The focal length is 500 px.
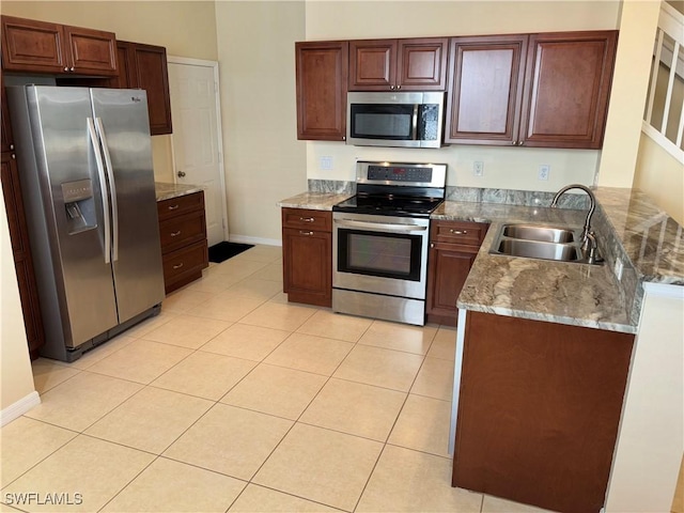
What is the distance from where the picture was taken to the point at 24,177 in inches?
116

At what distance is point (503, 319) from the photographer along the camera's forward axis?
75.9 inches

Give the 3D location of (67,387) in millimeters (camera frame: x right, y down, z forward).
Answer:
(-1638, 782, 2971)

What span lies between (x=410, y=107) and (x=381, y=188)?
73cm

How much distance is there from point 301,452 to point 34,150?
2251mm

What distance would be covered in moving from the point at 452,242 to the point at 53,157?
2599 millimetres

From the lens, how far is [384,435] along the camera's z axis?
8.36 feet

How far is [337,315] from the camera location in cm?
402

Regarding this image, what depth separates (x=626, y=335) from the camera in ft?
5.82

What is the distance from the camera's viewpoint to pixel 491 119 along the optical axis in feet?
11.7

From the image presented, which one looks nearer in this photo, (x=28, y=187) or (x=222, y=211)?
(x=28, y=187)

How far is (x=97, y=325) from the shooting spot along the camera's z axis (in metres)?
3.36

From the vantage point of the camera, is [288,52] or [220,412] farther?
[288,52]

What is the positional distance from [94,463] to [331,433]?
3.72 ft

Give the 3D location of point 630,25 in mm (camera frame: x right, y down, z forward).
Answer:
(1811, -1455, 3127)

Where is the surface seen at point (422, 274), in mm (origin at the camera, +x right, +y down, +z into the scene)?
(595, 130, 3666)

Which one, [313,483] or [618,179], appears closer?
[313,483]

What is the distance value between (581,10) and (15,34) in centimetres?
356

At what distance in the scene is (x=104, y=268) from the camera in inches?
131

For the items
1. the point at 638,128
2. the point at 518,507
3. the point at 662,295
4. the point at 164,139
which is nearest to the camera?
the point at 662,295

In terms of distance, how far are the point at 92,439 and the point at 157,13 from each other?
156 inches

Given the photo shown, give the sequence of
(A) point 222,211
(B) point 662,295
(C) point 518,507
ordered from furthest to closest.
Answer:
(A) point 222,211, (C) point 518,507, (B) point 662,295

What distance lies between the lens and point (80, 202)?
10.4 feet
